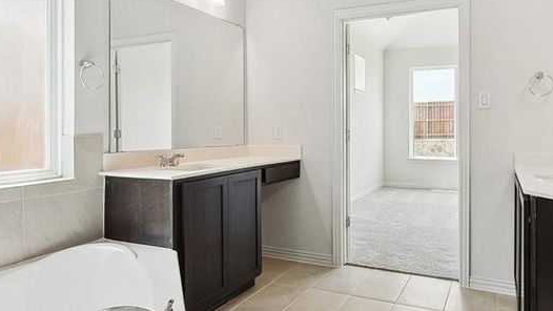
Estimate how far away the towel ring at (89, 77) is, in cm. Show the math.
Edge pixels: (91, 59), (91, 91)
Real span ~ 17.8 cm
Span in the image = 91 - 59 = 32 px
Focal length ~ 400 px
Depth = focal length * real span / span in the image = 400 * 17.8 / 32 = 222.5 cm
